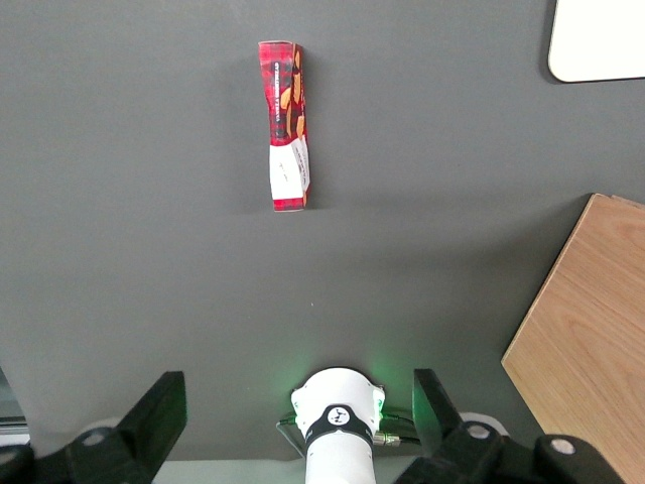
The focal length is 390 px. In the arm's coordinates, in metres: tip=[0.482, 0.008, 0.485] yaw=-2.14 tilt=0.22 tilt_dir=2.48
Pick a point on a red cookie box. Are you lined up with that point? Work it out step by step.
Red cookie box: pixel (284, 125)
Spot straight below the gripper: (321, 163)
Gap right in the picture: about -0.043 m
Gap up in the picture: about 0.067 m
Picture right, in the arm's axes = (cos(yaw), sin(yaw)) = (cos(-2.14), sin(-2.14)) = (-0.539, -0.842)
Picture up, in the arm's axes = (-sin(yaw), cos(yaw)) = (0.842, -0.539)
Move = gap right * picture right + gap up * picture up = -0.043 * (-0.539, -0.842) + 0.067 * (0.842, -0.539) = (0.080, 0.000) m
Goal = tip + move = (0.482, 0.008) + (0.080, 0.000) = (0.562, 0.008) m
Distance to move = sqrt(0.080^2 + 0.000^2) = 0.080 m
Lined up (within 0.02 m)? 0.080 >= 0.02, so no
